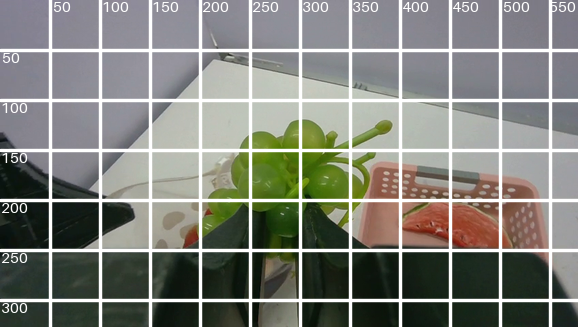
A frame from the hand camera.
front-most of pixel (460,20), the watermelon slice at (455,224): The watermelon slice at (455,224)
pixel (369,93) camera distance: 65 centimetres
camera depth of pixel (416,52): 59 centimetres
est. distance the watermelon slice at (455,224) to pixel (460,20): 35 centimetres
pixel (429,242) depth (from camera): 43 centimetres
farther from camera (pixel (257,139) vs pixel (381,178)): Pixel (381,178)
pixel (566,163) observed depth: 48 centimetres
